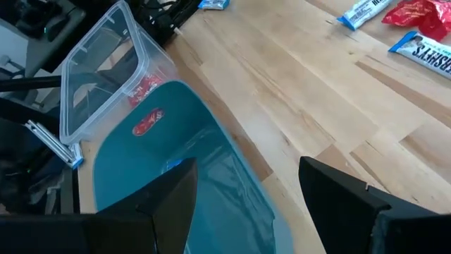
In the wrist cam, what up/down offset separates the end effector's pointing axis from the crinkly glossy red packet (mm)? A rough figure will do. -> up 87
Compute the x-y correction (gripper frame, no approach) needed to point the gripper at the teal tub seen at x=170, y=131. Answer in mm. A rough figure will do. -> left 109, down 83
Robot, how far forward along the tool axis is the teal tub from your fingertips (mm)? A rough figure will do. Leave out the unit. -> 254
